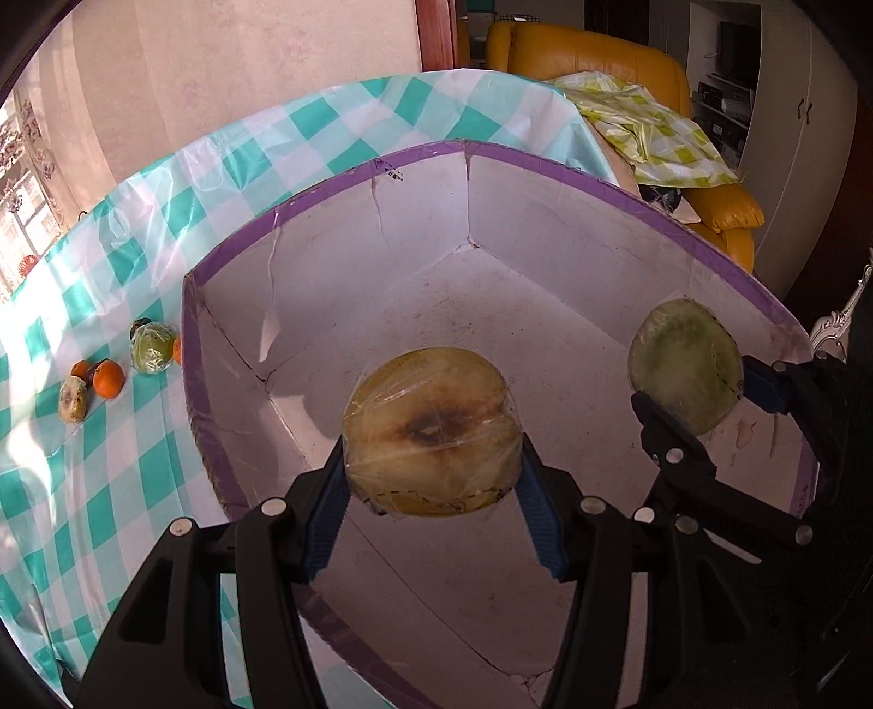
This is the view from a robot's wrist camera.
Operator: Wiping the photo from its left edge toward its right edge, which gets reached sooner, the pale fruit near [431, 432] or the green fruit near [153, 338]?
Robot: the green fruit
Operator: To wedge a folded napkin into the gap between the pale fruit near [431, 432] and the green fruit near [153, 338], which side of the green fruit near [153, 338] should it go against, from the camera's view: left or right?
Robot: right
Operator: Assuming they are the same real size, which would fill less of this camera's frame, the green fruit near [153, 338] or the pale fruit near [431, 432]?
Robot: the green fruit
